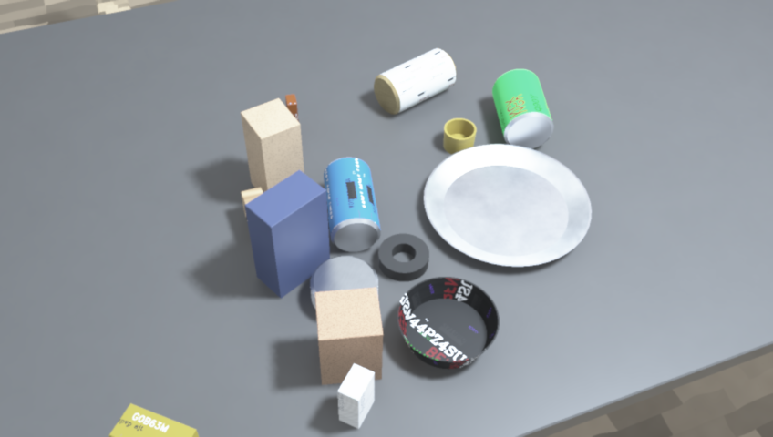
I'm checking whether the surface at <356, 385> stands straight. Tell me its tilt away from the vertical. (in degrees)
90 degrees
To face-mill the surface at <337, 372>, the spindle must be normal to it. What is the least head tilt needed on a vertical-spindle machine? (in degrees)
90 degrees
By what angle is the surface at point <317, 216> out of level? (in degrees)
90 degrees
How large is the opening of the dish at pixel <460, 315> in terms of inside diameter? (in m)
0.119 m
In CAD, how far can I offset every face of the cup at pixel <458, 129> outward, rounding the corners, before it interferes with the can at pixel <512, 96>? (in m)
0.040 m
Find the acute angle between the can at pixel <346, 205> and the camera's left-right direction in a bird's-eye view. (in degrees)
82 degrees
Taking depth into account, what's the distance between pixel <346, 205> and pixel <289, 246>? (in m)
0.112 m
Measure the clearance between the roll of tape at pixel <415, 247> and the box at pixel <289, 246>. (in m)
0.064 m
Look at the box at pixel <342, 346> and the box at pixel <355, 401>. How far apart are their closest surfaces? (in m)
0.014 m
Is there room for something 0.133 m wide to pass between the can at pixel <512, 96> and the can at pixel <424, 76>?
no
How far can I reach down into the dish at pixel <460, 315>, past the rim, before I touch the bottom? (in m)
0.030 m
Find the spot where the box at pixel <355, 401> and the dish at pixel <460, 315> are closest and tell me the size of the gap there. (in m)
0.067 m
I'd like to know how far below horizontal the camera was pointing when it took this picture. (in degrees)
48 degrees
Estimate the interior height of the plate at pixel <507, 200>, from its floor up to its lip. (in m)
0.015 m
